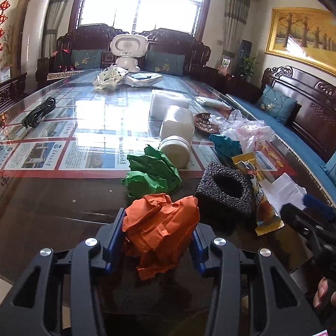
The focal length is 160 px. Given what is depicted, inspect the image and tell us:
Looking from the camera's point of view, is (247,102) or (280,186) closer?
(280,186)

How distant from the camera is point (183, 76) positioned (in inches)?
74.04

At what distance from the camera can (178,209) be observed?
3.75 inches

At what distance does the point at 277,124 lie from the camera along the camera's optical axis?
1.167 m

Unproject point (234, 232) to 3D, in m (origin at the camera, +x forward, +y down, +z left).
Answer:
(0.159, 0.072, -0.077)

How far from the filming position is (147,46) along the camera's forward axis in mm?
836

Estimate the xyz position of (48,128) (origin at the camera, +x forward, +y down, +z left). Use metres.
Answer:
(0.234, -0.078, 0.225)

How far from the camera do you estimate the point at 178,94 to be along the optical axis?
37.8 centimetres

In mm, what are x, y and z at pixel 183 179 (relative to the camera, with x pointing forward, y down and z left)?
(207, 16, -21)

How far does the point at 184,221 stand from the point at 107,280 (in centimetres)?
8.1

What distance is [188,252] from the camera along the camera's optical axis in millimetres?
133

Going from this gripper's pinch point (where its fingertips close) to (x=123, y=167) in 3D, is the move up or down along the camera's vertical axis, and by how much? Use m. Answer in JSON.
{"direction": "up", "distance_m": 0.039}

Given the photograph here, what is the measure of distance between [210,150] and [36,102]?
50.7cm

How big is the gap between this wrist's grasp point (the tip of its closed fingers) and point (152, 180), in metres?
0.041

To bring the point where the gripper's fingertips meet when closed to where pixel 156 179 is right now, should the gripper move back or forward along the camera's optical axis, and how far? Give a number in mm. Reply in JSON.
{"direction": "forward", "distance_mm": 33}

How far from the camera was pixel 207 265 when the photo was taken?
0.207 feet

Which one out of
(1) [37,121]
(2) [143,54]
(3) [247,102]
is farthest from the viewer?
(3) [247,102]

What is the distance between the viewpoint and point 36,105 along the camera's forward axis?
1.021 ft

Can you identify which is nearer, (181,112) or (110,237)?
(110,237)

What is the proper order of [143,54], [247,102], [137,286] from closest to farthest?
[137,286]
[143,54]
[247,102]

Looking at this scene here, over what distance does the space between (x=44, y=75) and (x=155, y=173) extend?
2052 millimetres

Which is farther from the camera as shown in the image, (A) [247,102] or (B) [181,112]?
(A) [247,102]

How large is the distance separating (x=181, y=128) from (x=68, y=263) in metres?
0.200

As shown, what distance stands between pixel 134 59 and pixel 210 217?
1.139 metres

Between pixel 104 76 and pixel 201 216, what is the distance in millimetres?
556

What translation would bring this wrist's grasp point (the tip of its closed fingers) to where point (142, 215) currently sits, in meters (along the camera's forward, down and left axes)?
(-0.036, -0.010, 0.005)

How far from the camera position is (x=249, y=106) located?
1.329 m
